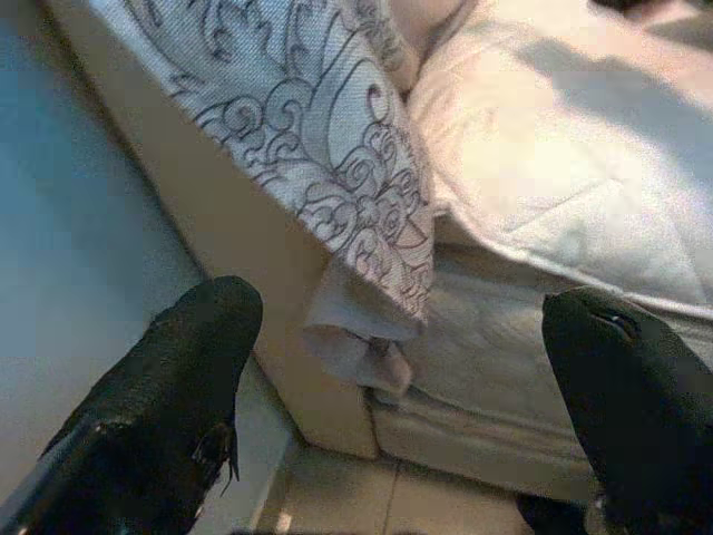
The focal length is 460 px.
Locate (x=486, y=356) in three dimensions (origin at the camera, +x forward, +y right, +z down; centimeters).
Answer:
(43.4, 12.0, 8.4)

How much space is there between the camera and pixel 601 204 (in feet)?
1.10

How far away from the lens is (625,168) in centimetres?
34.3

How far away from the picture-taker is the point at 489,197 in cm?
34.1

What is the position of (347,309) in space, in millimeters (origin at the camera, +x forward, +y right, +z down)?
(305, -9, 28)

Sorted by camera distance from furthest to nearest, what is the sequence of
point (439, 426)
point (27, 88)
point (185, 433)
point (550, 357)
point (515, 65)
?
point (439, 426)
point (515, 65)
point (27, 88)
point (550, 357)
point (185, 433)

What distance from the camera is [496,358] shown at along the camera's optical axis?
43.1 cm

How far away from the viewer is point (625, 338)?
0.243ft

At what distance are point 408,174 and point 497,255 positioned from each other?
0.11 meters

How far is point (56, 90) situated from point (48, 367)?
180 mm

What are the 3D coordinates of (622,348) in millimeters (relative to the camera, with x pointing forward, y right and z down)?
(73, 43, 13)

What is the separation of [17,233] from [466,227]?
0.955ft

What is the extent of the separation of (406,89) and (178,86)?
30.9 centimetres

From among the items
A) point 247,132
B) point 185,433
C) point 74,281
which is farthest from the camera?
point 74,281

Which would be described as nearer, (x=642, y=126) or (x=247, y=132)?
(x=247, y=132)

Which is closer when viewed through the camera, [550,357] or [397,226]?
[550,357]

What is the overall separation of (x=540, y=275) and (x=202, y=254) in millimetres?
276

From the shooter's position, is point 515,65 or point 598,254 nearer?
point 598,254

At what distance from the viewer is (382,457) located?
2.612 ft

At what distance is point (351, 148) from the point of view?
23.8 cm

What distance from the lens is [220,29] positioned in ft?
0.55

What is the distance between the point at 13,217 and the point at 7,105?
6.3 centimetres

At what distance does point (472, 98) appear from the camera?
398mm
